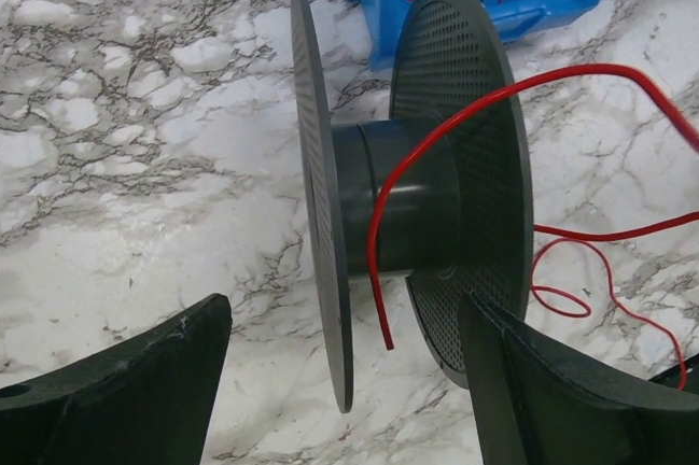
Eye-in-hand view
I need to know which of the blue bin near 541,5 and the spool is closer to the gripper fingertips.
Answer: The spool.
